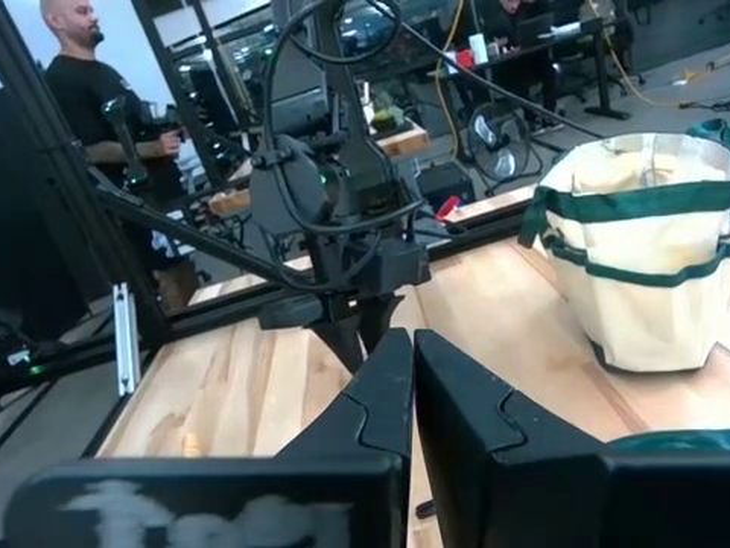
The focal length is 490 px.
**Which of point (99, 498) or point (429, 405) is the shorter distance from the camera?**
point (99, 498)

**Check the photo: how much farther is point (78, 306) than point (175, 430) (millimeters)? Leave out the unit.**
2937

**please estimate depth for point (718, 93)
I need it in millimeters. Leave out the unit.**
3605

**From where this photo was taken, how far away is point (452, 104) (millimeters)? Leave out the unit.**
3766

